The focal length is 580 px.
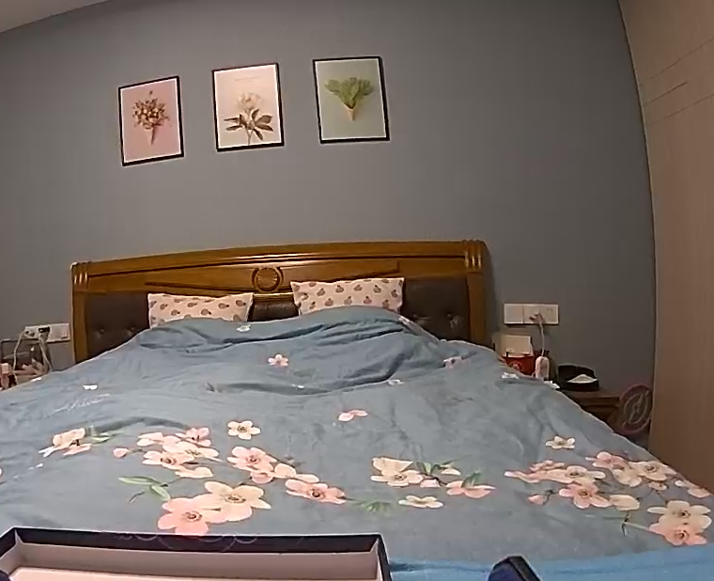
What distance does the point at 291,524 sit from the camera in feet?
2.052

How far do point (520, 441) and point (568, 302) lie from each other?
158.5cm

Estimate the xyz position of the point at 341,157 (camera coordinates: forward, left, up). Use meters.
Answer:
(2.475, 0.052, 0.580)

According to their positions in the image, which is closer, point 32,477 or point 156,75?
point 32,477

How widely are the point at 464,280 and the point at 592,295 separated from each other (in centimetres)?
63.3

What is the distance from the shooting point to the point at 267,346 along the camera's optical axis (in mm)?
1992

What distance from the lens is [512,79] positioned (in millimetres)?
2472

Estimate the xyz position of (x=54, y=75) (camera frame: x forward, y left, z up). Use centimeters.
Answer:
(247.4, 142.1, 115.3)

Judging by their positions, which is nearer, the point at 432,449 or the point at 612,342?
the point at 432,449

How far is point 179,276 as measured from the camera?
2.384 metres

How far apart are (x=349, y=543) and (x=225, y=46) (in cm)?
253.0

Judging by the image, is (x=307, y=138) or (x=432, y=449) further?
(x=307, y=138)

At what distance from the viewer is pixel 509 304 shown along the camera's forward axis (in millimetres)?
2484

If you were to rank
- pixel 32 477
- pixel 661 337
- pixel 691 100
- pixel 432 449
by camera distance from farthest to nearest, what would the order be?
pixel 661 337
pixel 691 100
pixel 432 449
pixel 32 477

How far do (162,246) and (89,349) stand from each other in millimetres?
568

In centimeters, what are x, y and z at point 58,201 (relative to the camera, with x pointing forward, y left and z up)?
(247.8, 138.4, 47.7)

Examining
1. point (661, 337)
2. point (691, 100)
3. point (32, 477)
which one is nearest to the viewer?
point (32, 477)

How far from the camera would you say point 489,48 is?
2472 mm

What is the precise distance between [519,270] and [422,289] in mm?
484

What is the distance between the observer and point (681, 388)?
7.270ft

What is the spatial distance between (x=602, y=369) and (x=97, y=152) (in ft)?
8.307

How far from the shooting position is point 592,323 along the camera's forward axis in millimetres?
2489

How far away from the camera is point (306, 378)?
1.651 m
